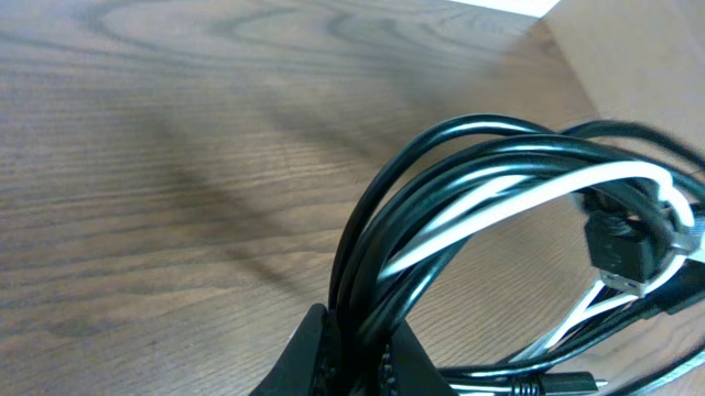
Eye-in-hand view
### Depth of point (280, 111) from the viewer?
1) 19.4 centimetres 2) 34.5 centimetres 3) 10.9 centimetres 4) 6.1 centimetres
2)

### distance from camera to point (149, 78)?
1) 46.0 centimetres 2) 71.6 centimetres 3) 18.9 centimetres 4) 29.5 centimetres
4)

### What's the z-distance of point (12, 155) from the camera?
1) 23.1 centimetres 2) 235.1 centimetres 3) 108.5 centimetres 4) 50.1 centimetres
1)

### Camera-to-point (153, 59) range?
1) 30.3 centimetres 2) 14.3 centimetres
1)

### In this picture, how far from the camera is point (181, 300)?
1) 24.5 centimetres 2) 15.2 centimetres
1)

